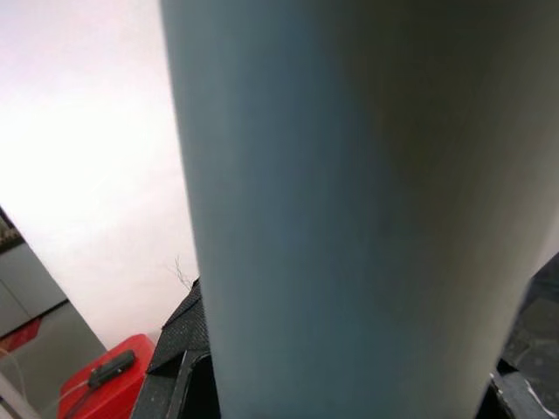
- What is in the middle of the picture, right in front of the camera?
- It is a large, smooth, plain grey-blue object that narrows toward the bottom, too close to identify for certain.
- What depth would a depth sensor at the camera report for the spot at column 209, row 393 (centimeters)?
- 6.3 cm
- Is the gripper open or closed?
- The gripper looks open, with its black jaws apart on either side of the large object in front of the camera.
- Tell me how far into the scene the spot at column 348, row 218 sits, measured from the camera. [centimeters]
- 4.2 cm
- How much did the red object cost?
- Can't tell from the photo.
